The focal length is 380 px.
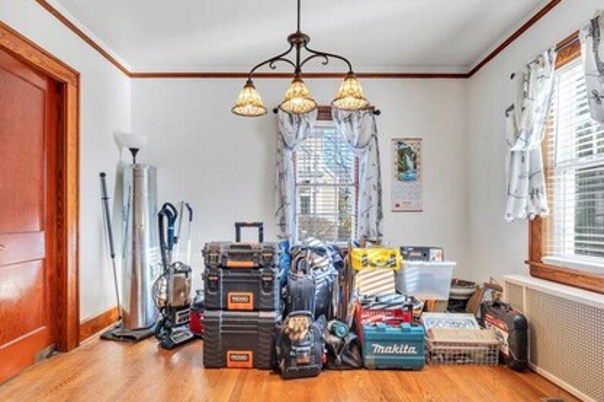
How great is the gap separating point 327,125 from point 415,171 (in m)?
1.07

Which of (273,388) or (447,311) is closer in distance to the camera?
(273,388)

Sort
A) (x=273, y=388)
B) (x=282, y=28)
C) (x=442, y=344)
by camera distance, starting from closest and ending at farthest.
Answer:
1. (x=273, y=388)
2. (x=442, y=344)
3. (x=282, y=28)

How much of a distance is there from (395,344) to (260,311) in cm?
97

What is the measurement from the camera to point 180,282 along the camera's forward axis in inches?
127

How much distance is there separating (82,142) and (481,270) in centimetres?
382

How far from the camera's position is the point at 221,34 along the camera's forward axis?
3.36 metres

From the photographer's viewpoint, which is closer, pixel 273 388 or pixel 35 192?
pixel 273 388

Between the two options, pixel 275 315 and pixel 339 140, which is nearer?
pixel 275 315

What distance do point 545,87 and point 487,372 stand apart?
79.4 inches

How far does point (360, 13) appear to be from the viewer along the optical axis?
9.99ft

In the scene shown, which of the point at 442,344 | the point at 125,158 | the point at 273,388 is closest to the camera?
the point at 273,388

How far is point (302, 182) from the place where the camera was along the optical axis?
4.11 meters

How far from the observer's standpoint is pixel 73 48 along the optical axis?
3.14 meters

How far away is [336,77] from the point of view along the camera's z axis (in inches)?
162

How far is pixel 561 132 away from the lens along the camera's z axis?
2.76 m

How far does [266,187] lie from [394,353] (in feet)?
7.08

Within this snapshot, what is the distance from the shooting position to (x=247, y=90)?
7.79 feet

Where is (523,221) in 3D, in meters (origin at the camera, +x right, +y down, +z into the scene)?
(1.77, 0.17, 3.04)

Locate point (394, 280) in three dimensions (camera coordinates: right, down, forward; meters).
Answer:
(0.79, 0.69, 3.22)

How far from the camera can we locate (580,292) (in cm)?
223

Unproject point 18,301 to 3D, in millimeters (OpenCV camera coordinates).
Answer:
(-1925, 686, 2550)

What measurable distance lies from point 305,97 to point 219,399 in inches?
70.6
